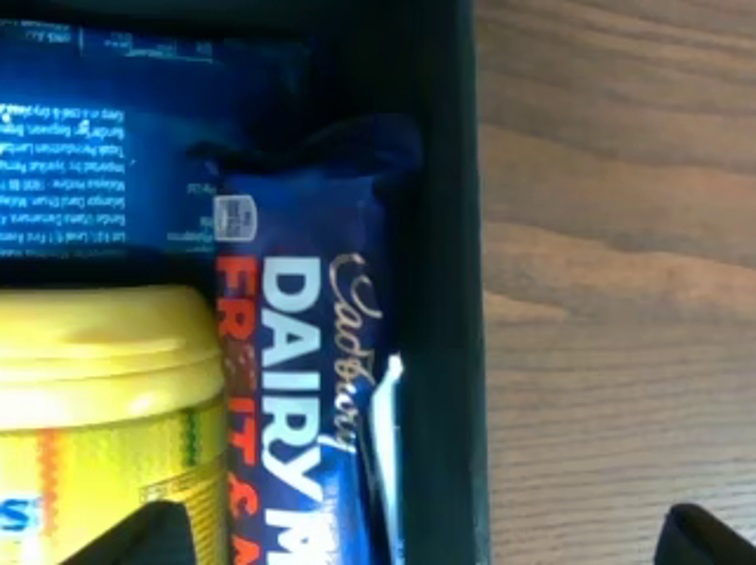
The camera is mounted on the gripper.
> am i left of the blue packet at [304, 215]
No
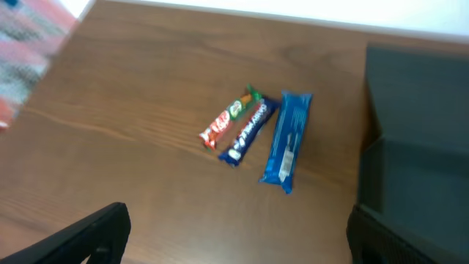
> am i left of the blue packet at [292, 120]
Yes
